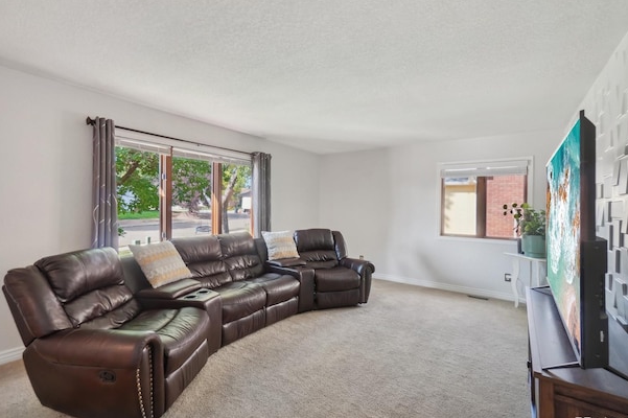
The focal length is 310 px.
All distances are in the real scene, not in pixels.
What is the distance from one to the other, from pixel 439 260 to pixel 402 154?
1.94 meters

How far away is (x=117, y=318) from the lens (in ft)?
7.84

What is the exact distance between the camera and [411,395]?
7.27ft

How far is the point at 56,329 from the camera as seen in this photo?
6.22 feet

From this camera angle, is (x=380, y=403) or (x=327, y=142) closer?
(x=380, y=403)

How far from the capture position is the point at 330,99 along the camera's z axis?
126 inches

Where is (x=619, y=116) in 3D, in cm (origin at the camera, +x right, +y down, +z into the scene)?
(187, -57, 194)

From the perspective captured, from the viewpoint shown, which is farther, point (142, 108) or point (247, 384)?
point (142, 108)

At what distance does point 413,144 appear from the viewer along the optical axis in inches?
215

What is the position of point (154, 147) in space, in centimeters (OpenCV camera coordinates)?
(-190, -73, 365)

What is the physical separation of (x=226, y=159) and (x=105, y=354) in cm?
326

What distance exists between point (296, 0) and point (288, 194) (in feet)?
13.9

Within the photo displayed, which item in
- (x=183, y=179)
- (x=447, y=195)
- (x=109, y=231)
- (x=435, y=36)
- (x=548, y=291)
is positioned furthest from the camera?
(x=447, y=195)

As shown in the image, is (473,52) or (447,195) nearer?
(473,52)

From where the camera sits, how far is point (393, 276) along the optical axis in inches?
225

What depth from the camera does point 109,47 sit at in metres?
2.18

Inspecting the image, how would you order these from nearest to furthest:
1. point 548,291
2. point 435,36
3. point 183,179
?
point 435,36 → point 548,291 → point 183,179

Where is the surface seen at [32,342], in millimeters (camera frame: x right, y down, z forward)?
(-1713, 811, 1867)

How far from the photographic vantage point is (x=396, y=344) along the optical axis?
304 centimetres

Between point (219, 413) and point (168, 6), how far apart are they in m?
2.47

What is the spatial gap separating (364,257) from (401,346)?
10.1 feet

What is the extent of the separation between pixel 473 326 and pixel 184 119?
14.1ft

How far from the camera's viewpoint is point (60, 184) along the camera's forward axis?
2.88 metres
